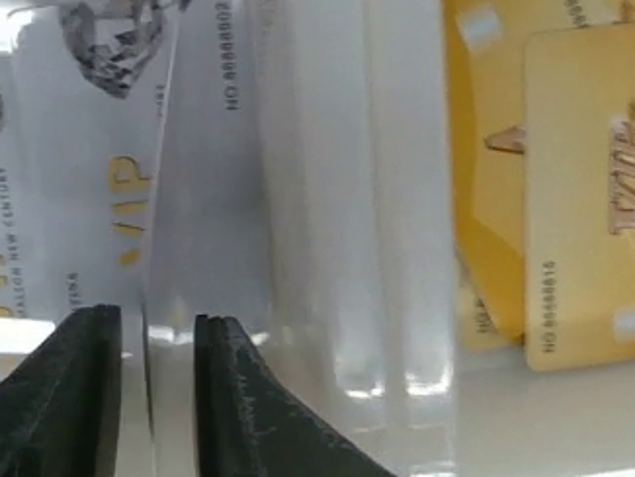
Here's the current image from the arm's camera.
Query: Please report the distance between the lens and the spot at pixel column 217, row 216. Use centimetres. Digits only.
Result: 20.1
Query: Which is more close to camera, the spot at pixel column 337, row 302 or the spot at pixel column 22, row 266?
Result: spot at pixel column 337, row 302
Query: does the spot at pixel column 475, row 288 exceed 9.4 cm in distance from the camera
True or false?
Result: True.
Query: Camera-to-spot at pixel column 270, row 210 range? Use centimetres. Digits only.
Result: 20.1
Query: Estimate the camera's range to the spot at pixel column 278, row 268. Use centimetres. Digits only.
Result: 20.1
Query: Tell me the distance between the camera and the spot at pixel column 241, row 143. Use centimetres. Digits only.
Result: 19.7
